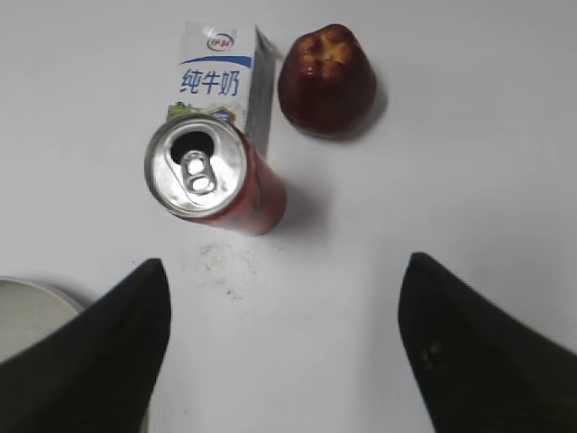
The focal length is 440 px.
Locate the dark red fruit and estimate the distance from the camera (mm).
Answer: (326, 80), 286 millimeters
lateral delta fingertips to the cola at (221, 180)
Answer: left 30 millimeters
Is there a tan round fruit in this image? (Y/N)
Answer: N
